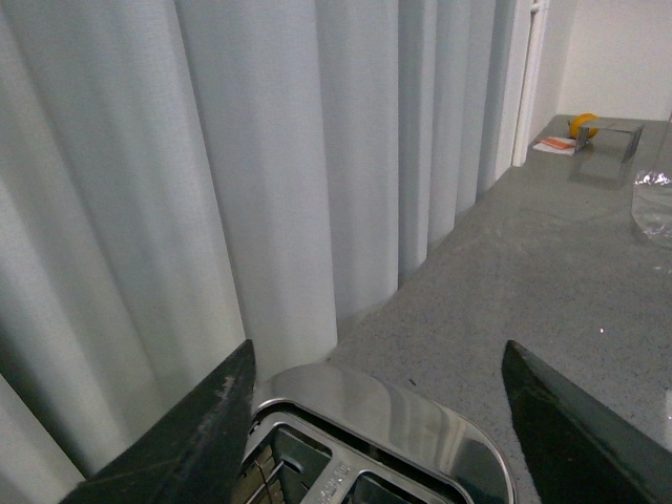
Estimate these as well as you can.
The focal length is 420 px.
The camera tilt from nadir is 60°.
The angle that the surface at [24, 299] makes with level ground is 89°.
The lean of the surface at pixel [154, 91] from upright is 1°.
